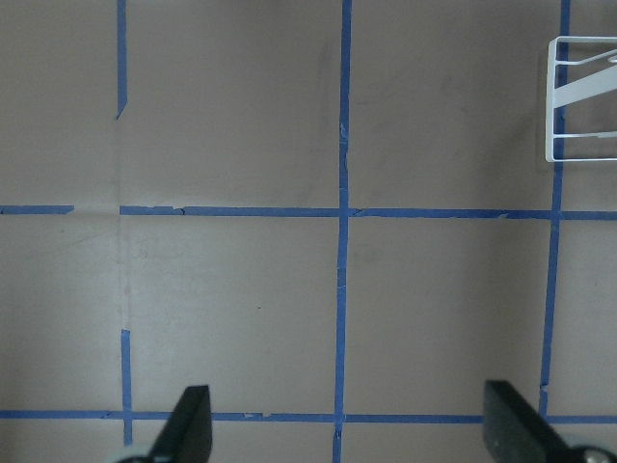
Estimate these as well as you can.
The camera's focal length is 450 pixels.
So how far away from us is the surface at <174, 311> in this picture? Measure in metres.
roughly 0.517 metres
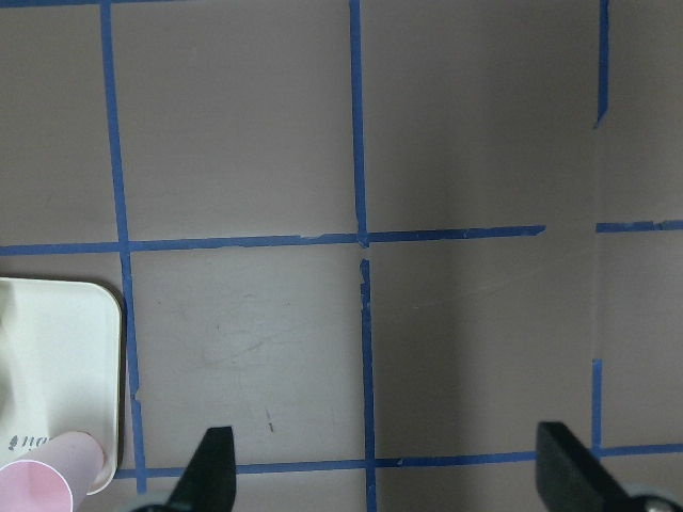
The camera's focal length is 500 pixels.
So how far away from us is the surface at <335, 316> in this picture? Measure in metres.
roughly 0.512 metres
